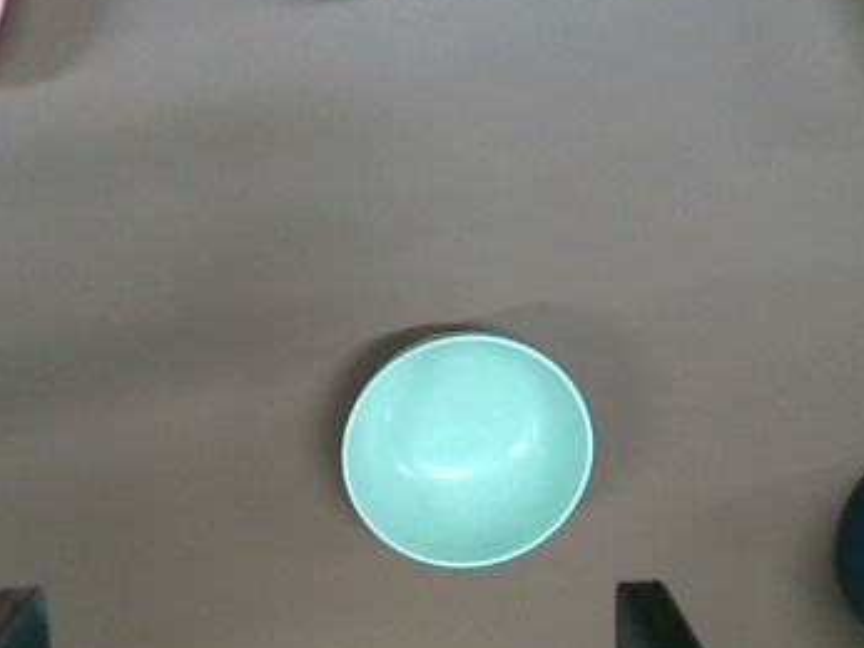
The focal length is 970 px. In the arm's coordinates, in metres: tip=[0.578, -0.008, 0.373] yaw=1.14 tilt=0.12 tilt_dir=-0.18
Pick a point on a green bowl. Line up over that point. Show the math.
Green bowl: at (469, 439)
Where the gripper would land: (352, 198)
Gap right in the picture ≈ 0.065 m
Gap up in the picture ≈ -0.143 m
Picture right, in the arm's axes = (cos(yaw), sin(yaw)) = (cos(1.14), sin(1.14)) = (0.418, 0.909)
Picture up, in the arm's axes = (-sin(yaw), cos(yaw)) = (-0.909, 0.418)
Move = gap right × picture right + gap up × picture up = 0.065 × (0.418, 0.909) + (-0.143) × (-0.909, 0.418) = (0.157, -0.001) m
Target = tip + move = (0.578, -0.008) + (0.157, -0.001) = (0.735, -0.009) m
Length of the move = √(0.157² + (-0.001)²) = 0.157 m
Lined up before the move (within 0.02 m)? 0.157 ≥ 0.02, so no
